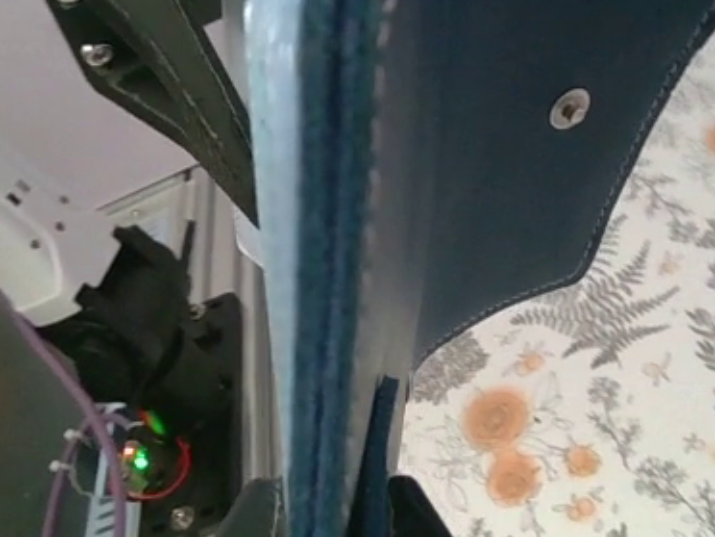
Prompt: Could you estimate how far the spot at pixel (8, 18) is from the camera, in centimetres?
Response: Approx. 69.6 cm

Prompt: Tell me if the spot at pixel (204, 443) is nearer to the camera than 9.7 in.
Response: No

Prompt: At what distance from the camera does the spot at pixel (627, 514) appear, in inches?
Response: Approx. 16.4 in

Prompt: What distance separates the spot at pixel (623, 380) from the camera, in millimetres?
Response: Approx. 466 mm

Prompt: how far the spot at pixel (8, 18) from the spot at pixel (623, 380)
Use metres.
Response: Approx. 0.579 m

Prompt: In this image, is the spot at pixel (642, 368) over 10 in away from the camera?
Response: Yes

